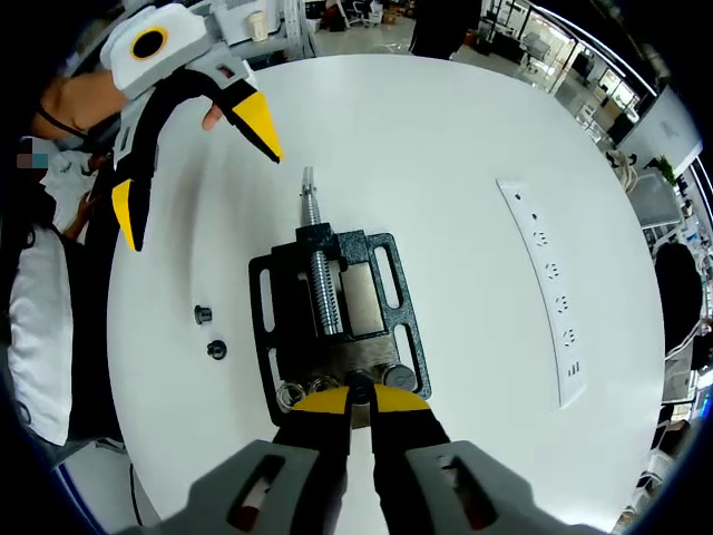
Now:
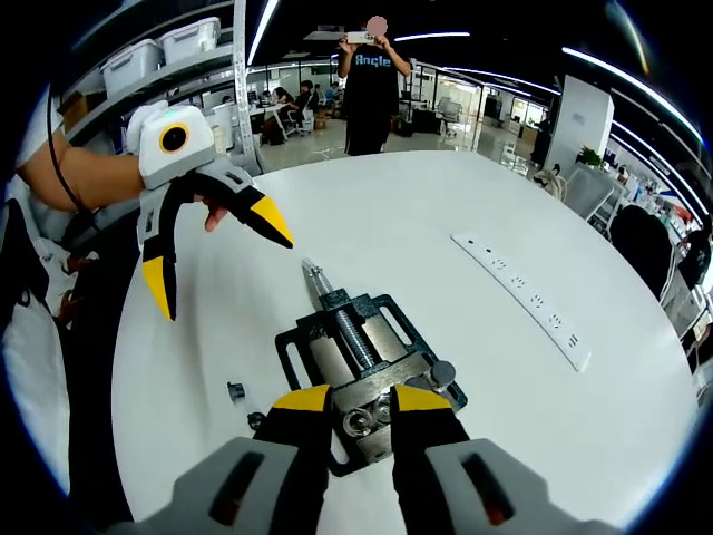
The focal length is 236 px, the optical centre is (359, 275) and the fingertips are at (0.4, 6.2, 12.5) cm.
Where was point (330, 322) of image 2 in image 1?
[305, 260]
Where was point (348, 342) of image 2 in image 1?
[316, 294]
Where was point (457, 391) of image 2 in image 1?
[424, 382]
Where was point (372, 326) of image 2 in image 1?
[353, 276]
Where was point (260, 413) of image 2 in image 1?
[221, 343]
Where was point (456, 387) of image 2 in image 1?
[426, 376]
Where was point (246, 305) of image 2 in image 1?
[235, 218]
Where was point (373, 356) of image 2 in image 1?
[341, 318]
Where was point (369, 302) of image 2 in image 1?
[360, 243]
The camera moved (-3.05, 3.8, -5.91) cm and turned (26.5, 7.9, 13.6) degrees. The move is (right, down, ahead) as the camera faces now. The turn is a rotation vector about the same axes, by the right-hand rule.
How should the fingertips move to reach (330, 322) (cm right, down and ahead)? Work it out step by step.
In image 1: (305, 260)
Lens distortion: small
With the camera's turn undone = (305, 260) rotated by (-26.5, -7.9, -13.6) degrees = (274, 396)
Parallax in y = 396 − 322 = 74 px
Pixels from centre = 396 − 275 = 121 px
Depth = (focal length × move down − pixels from centre × move ahead) / parallax = (236 × 3.8 − 121 × (-5.91)) / 74 = (896.8 − (-715.11)) / 74 = 1611.91 / 74 = 21.8 cm
Right of the camera = (x − centre x) × depth / focal length = (330 − 359) × 21.8 / 236 = -2.7 cm
Down from the camera = (y − centre y) × depth / focal length = (322 − 275) × 21.8 / 236 = 4.3 cm
Offset = (right, down, depth) − fingertips = (-2.7, 4.3, 21.8) − (0.4, 6.2, 12.5) = (-3.1, -1.9, 9.3) cm
Between the fingers? no
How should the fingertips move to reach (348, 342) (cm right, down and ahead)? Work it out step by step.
In image 1: (316, 294)
Lens distortion: small
With the camera's turn undone = (316, 294) rotated by (-26.5, -7.9, -13.6) degrees = (292, 437)
Parallax in y = 437 − 342 = 95 px
Pixels from centre = 437 − 275 = 162 px
Depth = (focal length × move down − pixels from centre × move ahead) / parallax = (236 × 3.8 − 162 × (-5.91)) / 95 = (896.8 − (-957.42)) / 95 = 1854.22 / 95 = 19.5 cm
Right of the camera ≈ -1.0 cm
Down from the camera ≈ 5.7 cm
Offset = (right, down, depth) − fingertips = (-1.0, 5.7, 19.5) − (0.4, 6.2, 12.5) = (-1.4, -0.5, 7.0) cm
Between the fingers? no
